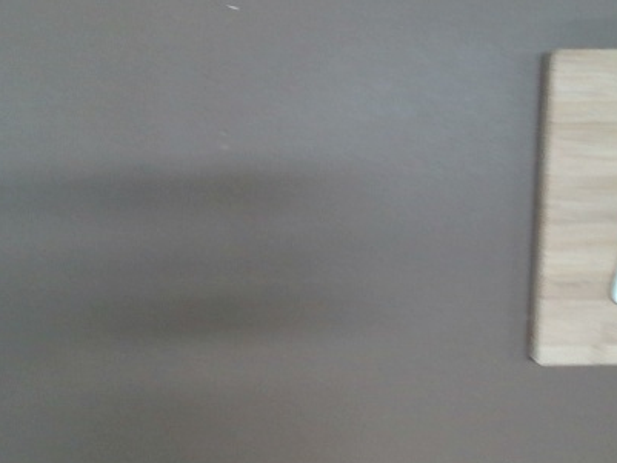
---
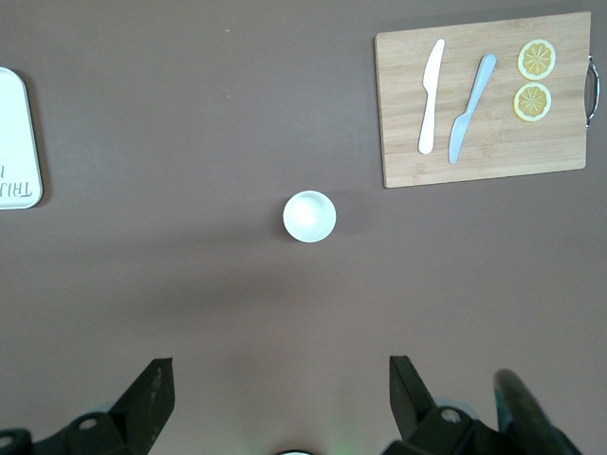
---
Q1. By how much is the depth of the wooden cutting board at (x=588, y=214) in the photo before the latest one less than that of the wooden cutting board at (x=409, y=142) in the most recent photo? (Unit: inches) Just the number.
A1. 6.0

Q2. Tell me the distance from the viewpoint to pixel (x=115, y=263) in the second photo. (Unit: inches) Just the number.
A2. 24.5

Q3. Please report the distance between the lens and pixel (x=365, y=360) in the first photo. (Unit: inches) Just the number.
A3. 18.3

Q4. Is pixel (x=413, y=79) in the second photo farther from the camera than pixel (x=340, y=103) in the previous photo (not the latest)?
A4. yes

